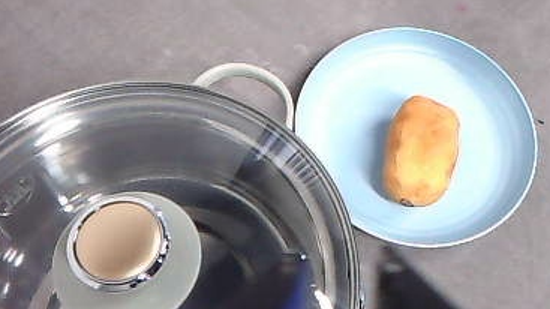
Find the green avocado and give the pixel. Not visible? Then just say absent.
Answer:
absent
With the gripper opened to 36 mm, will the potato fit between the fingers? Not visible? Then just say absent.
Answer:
No.
